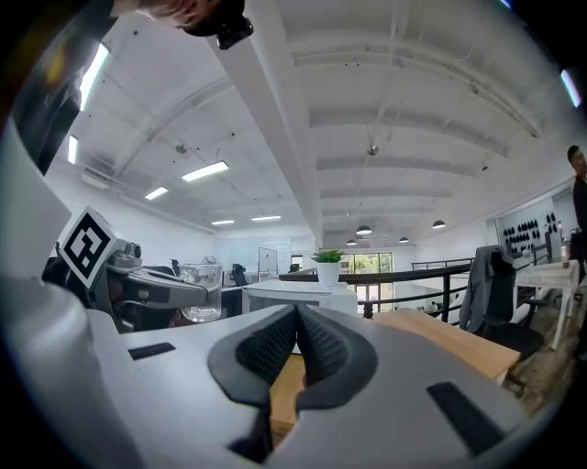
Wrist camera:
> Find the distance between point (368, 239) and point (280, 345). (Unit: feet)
25.5 feet
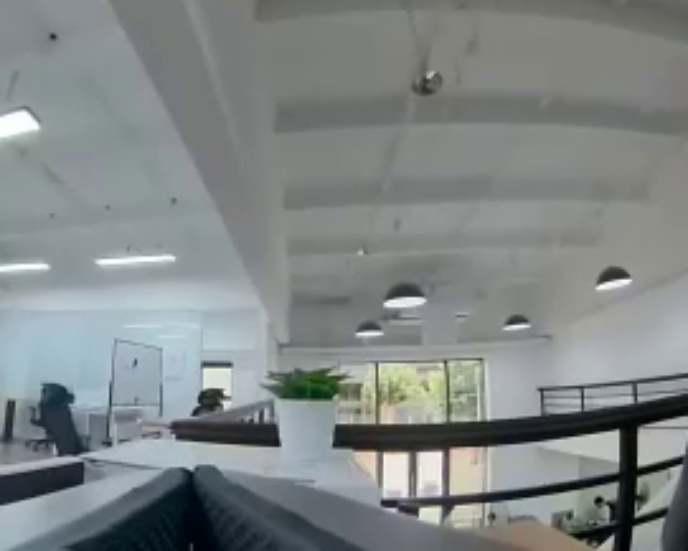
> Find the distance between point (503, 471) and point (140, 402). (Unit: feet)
19.2 feet
